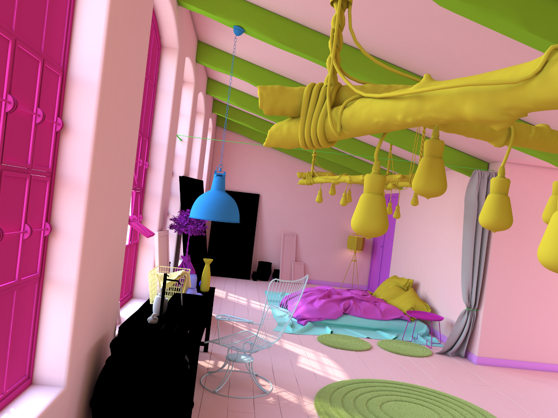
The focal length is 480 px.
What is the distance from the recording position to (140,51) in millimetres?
3614

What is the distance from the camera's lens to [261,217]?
12.7 m

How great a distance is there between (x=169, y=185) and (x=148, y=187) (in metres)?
0.43

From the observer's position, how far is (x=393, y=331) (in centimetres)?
831

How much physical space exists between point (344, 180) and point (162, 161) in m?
2.41

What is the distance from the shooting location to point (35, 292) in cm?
274

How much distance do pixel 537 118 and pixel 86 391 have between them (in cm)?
482

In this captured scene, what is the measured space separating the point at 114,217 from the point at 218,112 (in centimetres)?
761

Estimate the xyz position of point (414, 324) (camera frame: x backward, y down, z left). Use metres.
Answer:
(-8.12, 1.84, -2.28)

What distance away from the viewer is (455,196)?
27.1 feet

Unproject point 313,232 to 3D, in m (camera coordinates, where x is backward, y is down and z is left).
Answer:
(-12.79, 0.47, -0.90)

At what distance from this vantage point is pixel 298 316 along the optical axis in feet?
26.9

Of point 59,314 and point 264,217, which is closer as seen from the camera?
point 59,314

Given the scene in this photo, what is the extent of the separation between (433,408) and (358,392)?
764 millimetres

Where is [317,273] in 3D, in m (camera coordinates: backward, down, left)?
(-12.83, 1.57, -1.02)

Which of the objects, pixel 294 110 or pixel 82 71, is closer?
pixel 294 110

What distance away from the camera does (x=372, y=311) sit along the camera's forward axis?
8415 millimetres

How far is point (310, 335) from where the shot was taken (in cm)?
745

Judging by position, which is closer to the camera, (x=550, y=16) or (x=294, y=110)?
(x=294, y=110)

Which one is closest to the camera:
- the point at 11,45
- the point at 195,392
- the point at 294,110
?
the point at 294,110

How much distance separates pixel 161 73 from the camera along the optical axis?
5361 millimetres

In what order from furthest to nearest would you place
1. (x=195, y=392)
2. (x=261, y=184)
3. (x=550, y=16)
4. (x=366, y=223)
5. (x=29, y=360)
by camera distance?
(x=261, y=184), (x=195, y=392), (x=550, y=16), (x=29, y=360), (x=366, y=223)

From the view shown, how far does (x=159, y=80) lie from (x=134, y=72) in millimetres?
1908
